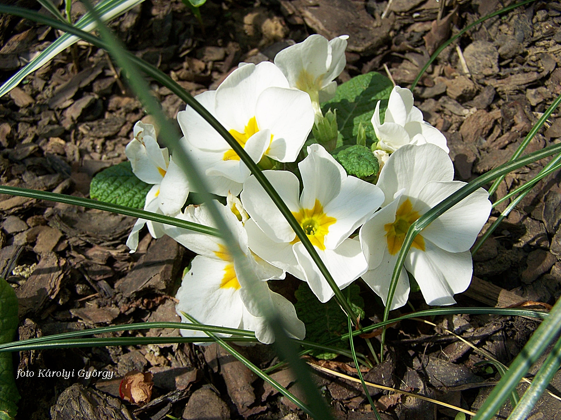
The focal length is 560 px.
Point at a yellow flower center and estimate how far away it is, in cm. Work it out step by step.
Location: (402, 228)
Endpoints: (394, 255), (408, 199)
Span in pixels = √((408 - 394)² + (255 - 199)²) = 58 px
Real span ≈ 1.2 cm
Depth = focal length · real span / span in pixels = 560 · 1.2 / 58 = 11.6 cm
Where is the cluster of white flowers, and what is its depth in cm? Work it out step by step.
Location: (320, 203)
Endpoints: (134, 169), (482, 222)
Span in pixels = √((482 - 134)² + (222 - 169)²) = 352 px
Real span ≈ 7.6 cm
Depth = focal length · real span / span in pixels = 560 · 7.6 / 352 = 12.1 cm
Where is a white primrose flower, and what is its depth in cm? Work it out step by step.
Location: (435, 241)
Endpoints: (426, 144), (426, 302)
Span in pixels = 302 - 144 = 158 px
Real span ≈ 3.3 cm
Depth = focal length · real span / span in pixels = 560 · 3.3 / 158 = 11.7 cm
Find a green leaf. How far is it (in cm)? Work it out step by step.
Location: (325, 318)
Endpoints: (306, 283), (342, 348)
Span in pixels = √((342 - 306)² + (348 - 283)²) = 74 px
Real span ≈ 1.8 cm
Depth = focal length · real span / span in pixels = 560 · 1.8 / 74 = 13.6 cm
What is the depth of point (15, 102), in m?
0.190
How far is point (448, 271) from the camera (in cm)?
12.0
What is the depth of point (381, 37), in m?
0.190
